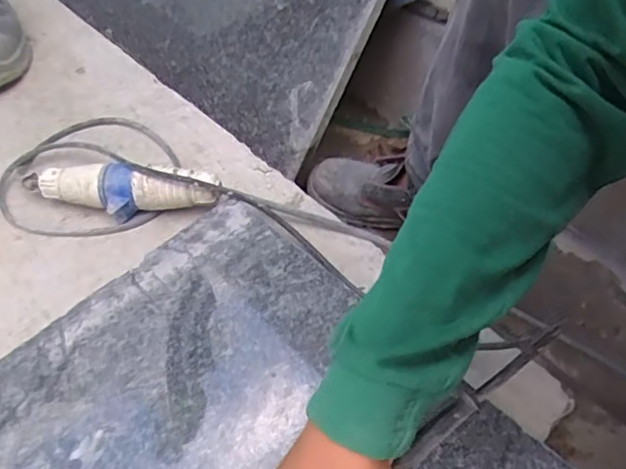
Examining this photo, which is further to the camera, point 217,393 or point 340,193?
point 340,193

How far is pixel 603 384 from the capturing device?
69.9 centimetres

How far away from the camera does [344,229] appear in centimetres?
60.5

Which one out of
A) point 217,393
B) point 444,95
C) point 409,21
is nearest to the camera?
point 217,393

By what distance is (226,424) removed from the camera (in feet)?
1.473

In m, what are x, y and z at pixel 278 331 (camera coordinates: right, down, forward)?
(-0.031, 0.087, 0.499)

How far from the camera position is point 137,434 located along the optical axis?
0.444 metres

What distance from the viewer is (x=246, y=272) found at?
1.756 ft

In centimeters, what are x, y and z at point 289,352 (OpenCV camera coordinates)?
(-2.1, 10.3, 48.5)

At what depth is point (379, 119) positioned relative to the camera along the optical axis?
0.966 m

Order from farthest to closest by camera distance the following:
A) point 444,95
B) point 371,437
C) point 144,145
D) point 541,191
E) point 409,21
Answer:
point 409,21 > point 144,145 > point 444,95 > point 541,191 > point 371,437

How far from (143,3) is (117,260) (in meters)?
0.618

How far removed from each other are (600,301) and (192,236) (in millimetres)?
545

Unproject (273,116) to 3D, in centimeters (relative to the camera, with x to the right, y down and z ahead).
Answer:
(-5.9, -17.4, 82.5)

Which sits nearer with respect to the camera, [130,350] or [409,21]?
[130,350]

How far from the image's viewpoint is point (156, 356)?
48.3 cm

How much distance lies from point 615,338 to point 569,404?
0.911 ft

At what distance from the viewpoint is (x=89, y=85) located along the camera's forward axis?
2.563ft

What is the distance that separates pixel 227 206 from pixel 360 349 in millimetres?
346

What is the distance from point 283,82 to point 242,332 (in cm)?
43.9

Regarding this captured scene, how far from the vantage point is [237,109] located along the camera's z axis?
86.8cm

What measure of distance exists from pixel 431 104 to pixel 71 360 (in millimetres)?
408

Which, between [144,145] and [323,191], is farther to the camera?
[323,191]
